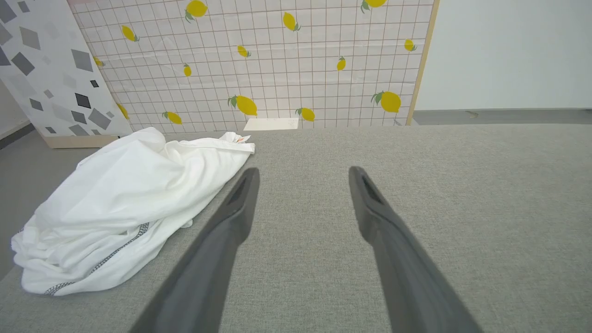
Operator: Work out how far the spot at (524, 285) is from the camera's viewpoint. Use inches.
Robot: 7.3 inches
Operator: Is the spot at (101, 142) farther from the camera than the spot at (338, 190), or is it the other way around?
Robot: The spot at (101, 142)
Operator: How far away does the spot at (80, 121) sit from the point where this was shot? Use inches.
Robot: 40.6 inches
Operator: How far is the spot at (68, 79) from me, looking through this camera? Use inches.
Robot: 35.5 inches
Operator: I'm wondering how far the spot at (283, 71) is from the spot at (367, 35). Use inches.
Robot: 12.6 inches
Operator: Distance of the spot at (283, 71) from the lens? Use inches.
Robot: 33.6 inches
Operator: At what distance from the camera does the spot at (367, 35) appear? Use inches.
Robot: 30.1 inches
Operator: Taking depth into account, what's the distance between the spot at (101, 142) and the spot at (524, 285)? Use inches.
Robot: 58.8 inches
